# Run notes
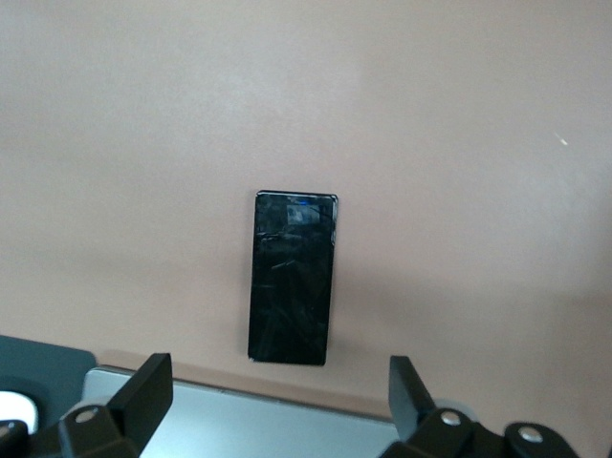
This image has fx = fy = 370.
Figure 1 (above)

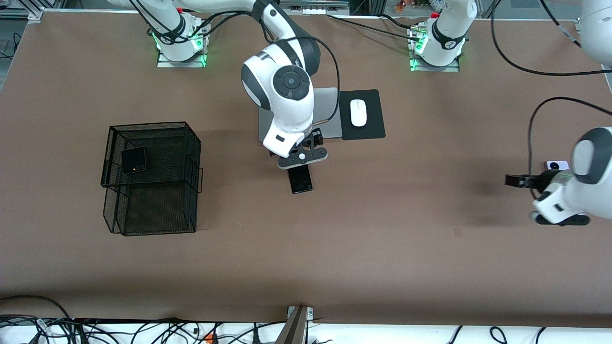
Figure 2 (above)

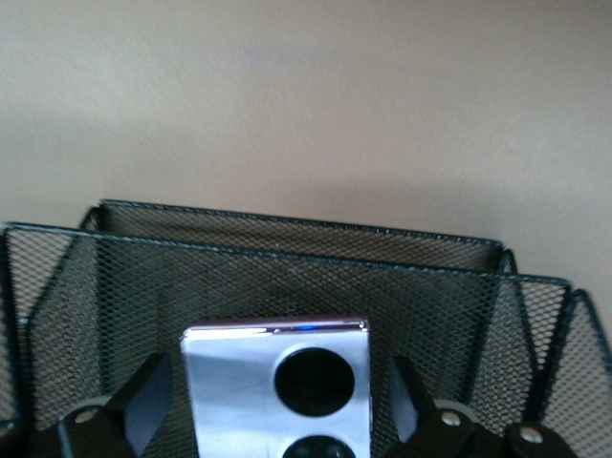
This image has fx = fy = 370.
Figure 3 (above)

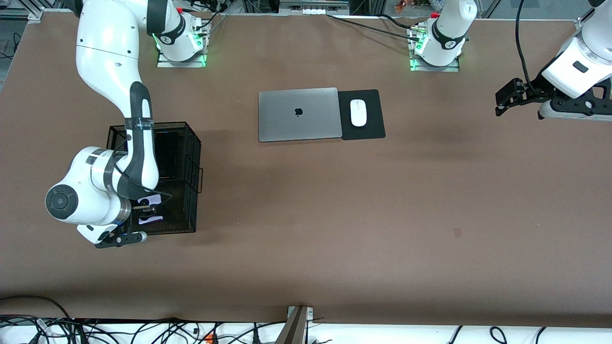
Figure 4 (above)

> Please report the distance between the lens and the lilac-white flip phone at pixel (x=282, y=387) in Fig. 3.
about 14.6 centimetres
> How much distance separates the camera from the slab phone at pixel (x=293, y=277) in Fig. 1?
about 32.8 centimetres
